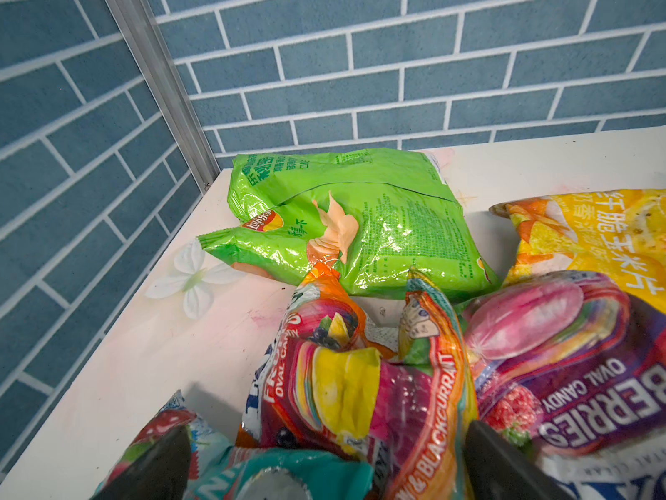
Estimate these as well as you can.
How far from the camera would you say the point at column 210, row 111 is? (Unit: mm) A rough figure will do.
Somewhere near 416 millimeters.
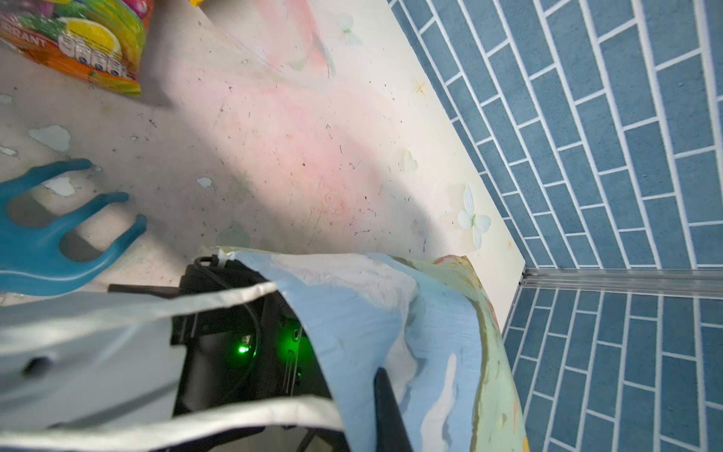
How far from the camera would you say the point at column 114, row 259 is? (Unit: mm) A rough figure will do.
Somewhere near 193 millimeters.
